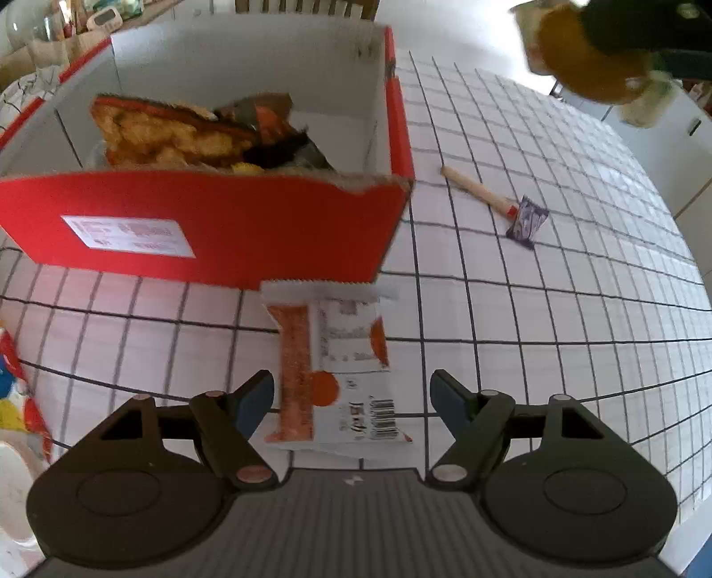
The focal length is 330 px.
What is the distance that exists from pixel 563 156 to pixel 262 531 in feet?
1.56

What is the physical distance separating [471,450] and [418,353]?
0.13m

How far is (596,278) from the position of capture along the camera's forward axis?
25.6cm

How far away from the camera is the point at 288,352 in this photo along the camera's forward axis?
0.589 ft

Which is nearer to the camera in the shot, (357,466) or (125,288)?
(357,466)

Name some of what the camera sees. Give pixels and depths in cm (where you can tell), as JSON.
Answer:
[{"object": "small purple wrapper", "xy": [527, 221], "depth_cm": 25.0}, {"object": "thin wooden-coloured stick", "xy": [479, 190], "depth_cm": 26.5}, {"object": "red cardboard box", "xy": [222, 231], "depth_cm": 14.1}, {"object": "packet", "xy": [588, 66]}]

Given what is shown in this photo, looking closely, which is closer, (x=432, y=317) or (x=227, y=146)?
(x=227, y=146)

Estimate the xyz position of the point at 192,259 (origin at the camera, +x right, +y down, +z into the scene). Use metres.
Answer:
(-0.087, -0.020, 0.168)

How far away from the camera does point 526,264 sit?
0.24 meters

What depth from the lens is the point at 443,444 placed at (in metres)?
0.17

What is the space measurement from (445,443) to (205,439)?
0.480ft

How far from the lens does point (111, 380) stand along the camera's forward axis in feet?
0.52

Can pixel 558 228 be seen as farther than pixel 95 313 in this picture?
Yes

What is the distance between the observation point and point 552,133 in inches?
14.65

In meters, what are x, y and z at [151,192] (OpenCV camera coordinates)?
(-0.082, -0.043, 0.114)

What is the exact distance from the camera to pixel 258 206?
0.407 ft

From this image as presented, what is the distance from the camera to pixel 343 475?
6.0 cm

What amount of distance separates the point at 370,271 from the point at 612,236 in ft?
1.04
